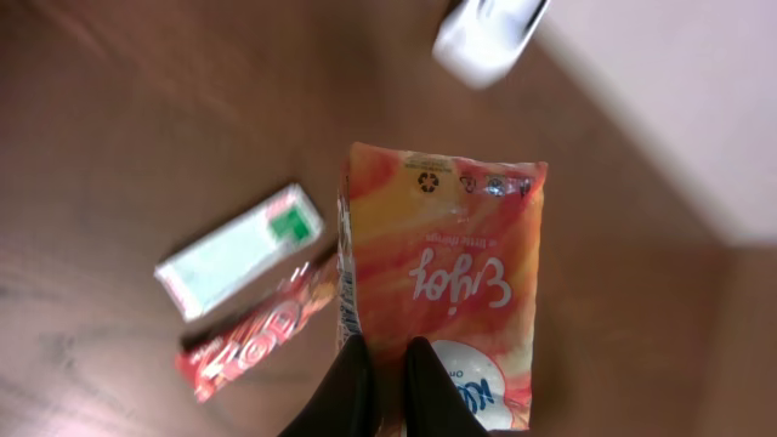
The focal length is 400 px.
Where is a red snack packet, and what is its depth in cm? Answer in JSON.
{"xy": [211, 363], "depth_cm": 33.6}
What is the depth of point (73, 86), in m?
0.303
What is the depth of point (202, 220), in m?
0.349
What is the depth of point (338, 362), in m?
0.078
